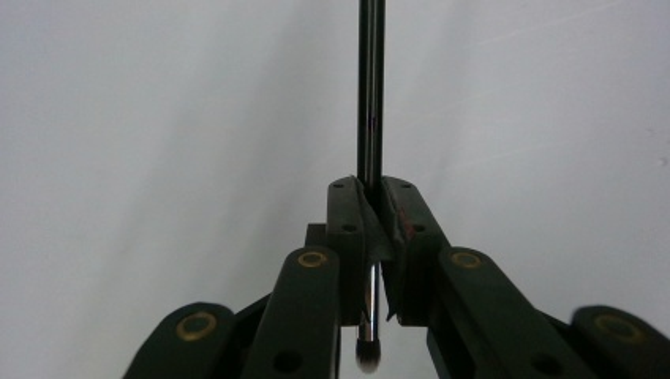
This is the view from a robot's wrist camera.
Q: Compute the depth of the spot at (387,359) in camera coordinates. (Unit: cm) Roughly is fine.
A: 18 cm.
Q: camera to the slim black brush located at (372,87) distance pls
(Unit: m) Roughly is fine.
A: 0.09 m.
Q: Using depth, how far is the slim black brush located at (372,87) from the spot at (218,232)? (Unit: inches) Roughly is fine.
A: 5 in.
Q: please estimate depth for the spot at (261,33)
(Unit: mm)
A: 180 mm.
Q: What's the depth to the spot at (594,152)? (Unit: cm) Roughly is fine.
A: 17 cm.
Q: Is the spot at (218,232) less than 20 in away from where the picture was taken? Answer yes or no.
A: Yes.
